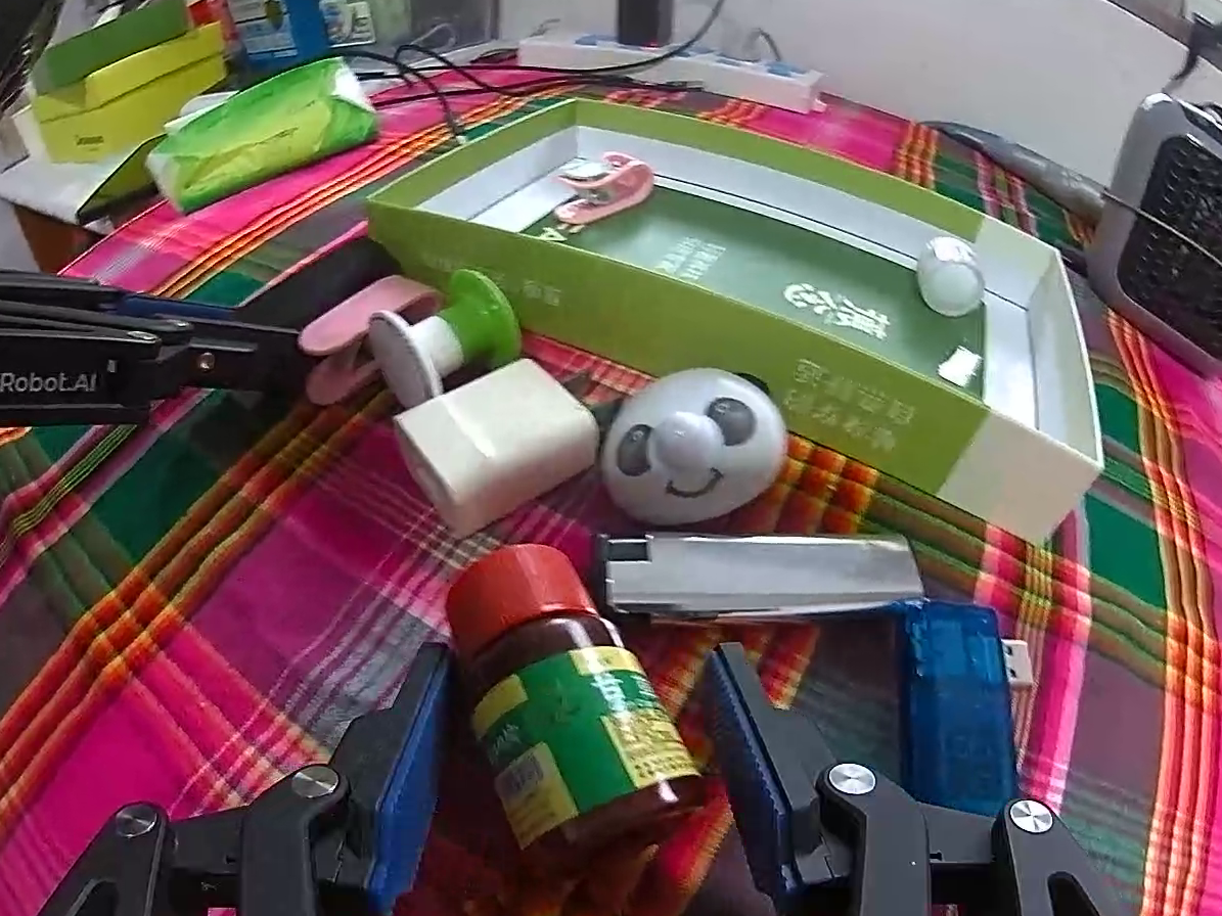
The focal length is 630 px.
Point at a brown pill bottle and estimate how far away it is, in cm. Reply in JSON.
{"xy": [583, 749], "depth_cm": 9.0}
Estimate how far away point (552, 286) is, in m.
0.180
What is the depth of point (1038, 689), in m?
0.120
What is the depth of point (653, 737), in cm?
9.4
